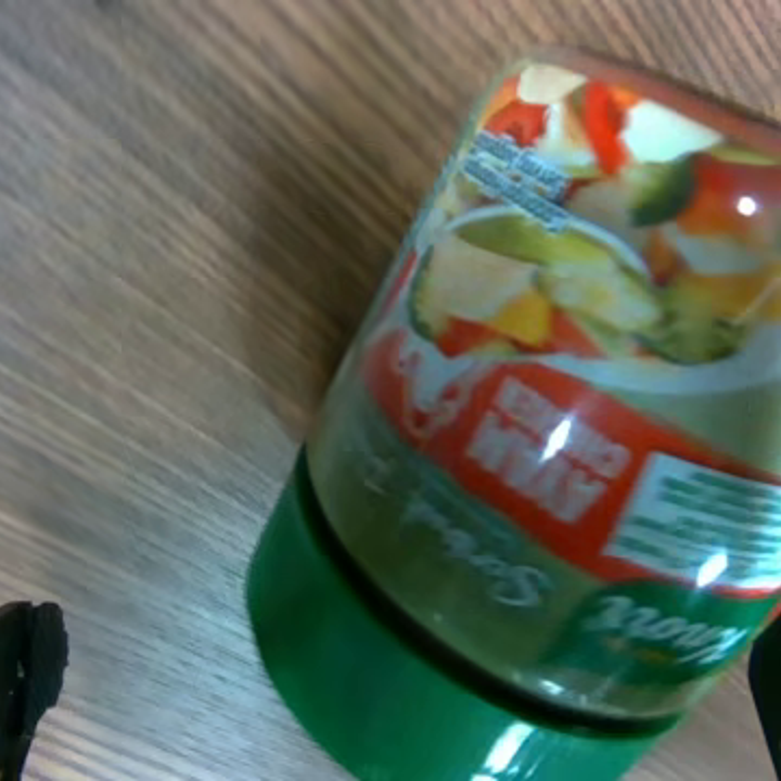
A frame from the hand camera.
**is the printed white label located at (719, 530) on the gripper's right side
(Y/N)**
Y

